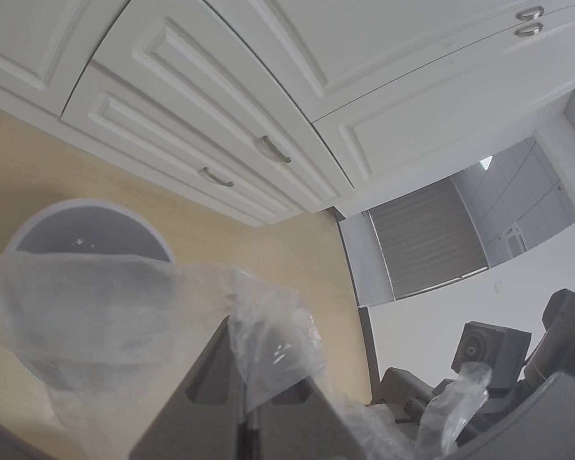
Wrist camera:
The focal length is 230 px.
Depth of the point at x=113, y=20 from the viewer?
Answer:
0.170 metres.
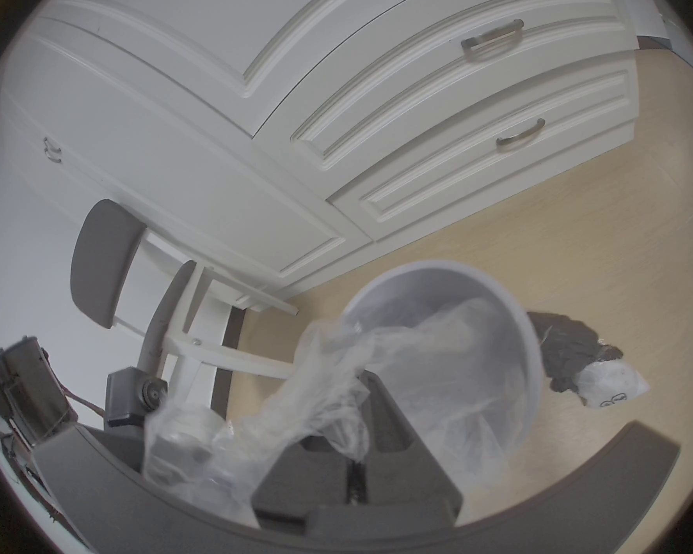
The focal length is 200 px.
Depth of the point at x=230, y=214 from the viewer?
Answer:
0.442 metres.
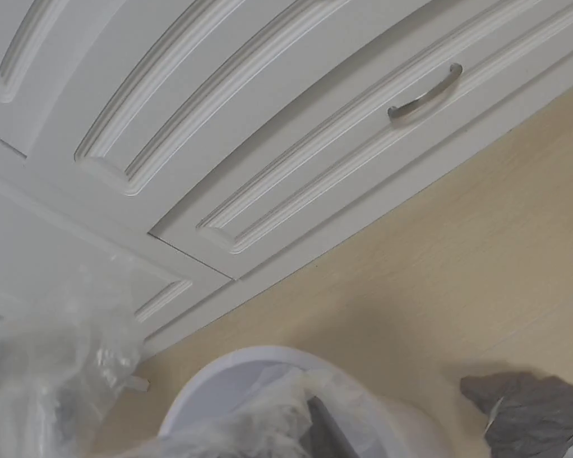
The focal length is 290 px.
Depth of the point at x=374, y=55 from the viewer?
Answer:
0.276 metres.
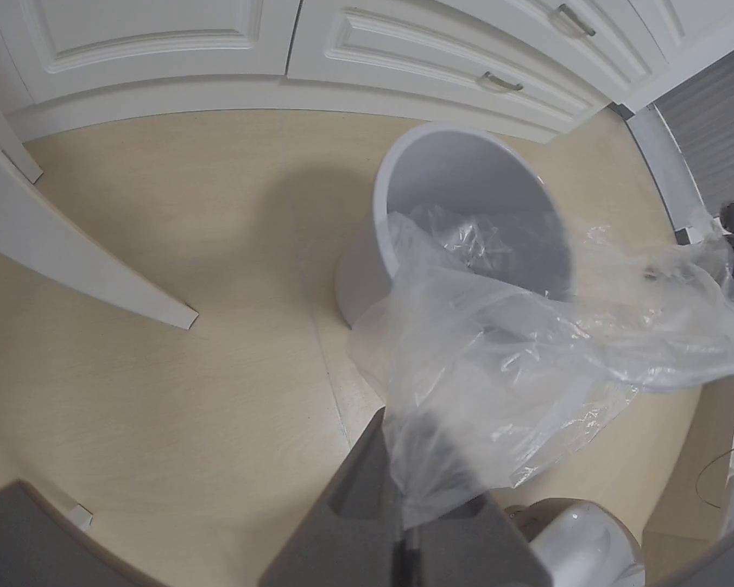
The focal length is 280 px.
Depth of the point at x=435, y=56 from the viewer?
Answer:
0.350 metres.
